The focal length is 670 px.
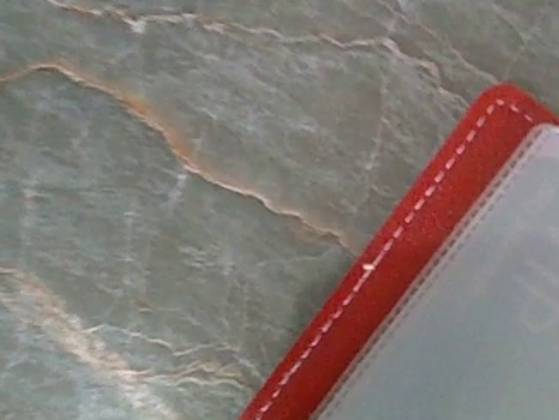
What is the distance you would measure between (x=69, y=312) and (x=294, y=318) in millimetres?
44

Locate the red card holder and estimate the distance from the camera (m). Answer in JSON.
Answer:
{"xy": [371, 270], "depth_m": 0.115}

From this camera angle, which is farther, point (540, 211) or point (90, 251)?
point (90, 251)

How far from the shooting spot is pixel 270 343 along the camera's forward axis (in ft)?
0.41

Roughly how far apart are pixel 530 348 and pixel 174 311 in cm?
6.5

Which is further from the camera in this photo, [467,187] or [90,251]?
[90,251]

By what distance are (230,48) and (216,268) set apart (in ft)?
0.14

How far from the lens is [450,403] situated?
4.29 inches

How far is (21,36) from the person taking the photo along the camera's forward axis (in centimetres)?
14.1

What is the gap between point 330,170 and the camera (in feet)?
0.41

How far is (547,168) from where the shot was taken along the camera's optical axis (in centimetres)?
11.0

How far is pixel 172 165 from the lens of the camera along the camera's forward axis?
0.13 meters

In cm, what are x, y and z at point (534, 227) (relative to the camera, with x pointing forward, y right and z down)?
(10.9, 4.3, 0.3)

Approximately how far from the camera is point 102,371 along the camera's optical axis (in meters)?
0.13

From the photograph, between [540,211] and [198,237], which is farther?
[198,237]

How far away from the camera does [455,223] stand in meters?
0.11

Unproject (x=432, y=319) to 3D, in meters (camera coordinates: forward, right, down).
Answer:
(0.111, 0.026, 0.019)

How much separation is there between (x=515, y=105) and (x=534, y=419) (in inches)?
2.09
